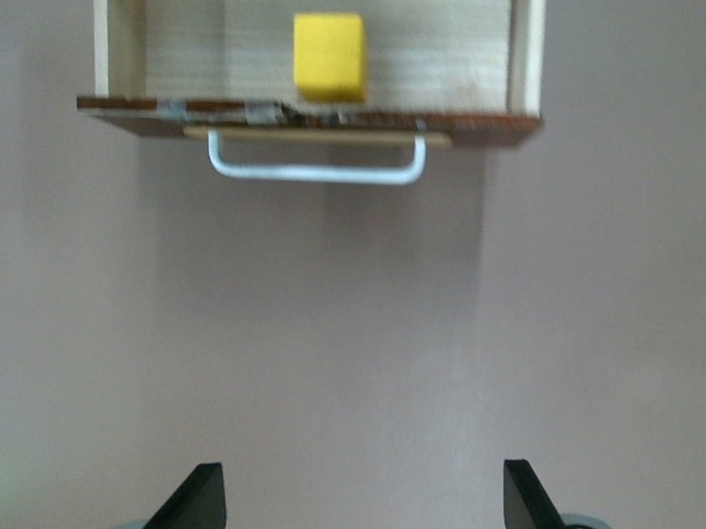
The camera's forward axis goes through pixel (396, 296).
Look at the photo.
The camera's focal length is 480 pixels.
Operator: Output the position of the handle relative to the camera: x, y, z in cm, axes x forward, y left, z up.
Robot: (35.6, 5.9, 9.3)
